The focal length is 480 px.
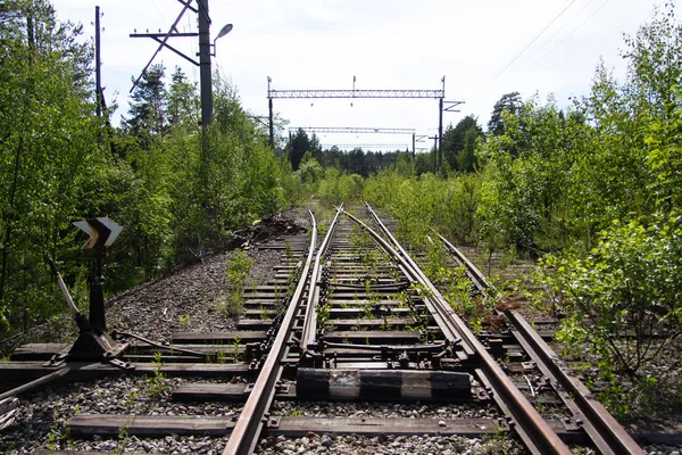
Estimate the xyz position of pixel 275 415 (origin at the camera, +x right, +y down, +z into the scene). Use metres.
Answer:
(-0.44, 1.27, 3.28)

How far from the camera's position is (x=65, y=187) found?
819 cm

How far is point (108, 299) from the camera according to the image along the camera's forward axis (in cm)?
841

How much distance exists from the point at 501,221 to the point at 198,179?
813 centimetres

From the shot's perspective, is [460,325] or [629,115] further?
[629,115]

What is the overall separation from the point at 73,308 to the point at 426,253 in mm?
6542

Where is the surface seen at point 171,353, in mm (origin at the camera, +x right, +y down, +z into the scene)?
(-1586, 1172, 4520)

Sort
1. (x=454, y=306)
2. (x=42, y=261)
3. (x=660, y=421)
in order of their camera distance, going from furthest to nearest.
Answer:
(x=42, y=261) > (x=454, y=306) > (x=660, y=421)

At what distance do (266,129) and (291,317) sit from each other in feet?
107

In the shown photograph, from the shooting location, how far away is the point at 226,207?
44.4 ft

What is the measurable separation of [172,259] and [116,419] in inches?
435

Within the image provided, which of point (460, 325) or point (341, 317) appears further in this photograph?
point (341, 317)

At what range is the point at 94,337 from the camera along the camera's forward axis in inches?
170

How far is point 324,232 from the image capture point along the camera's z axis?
13109mm

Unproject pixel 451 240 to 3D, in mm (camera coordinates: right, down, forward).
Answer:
(2756, 325, 12039)

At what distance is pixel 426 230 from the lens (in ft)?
38.3

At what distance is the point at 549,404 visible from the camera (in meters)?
3.40

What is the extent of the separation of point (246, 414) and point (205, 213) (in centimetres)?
1091

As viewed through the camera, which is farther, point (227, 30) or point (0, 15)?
point (0, 15)

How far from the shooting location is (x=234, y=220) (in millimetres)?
14148

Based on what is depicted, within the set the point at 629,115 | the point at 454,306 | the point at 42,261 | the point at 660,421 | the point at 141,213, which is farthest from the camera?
the point at 141,213

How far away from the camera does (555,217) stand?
300 inches

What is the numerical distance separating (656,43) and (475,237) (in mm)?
5924
